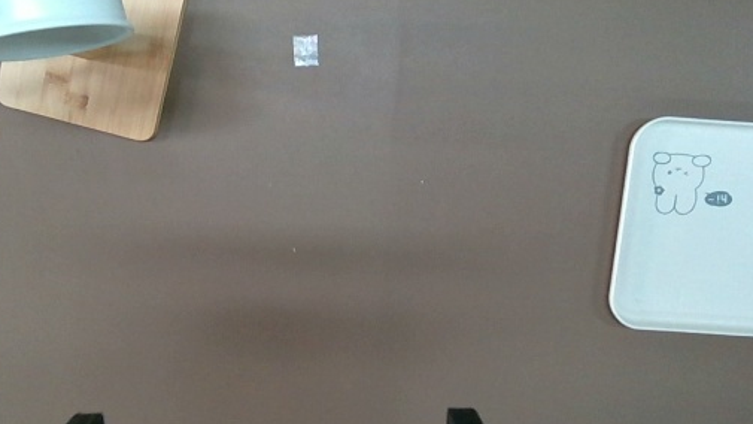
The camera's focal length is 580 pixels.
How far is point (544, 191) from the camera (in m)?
0.589
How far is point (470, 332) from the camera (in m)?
0.609
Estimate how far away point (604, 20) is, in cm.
56.6
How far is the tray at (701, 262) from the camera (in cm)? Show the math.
Actual span ≈ 21.9 cm
Edge pixels: (697, 331), (711, 121)
Span in pixels = √((711 − 697)² + (331 − 121)²) = 210 px
Distance from the camera = focal length × actual span / span in pixels = 580 × 21.9 / 210 = 60.5 cm
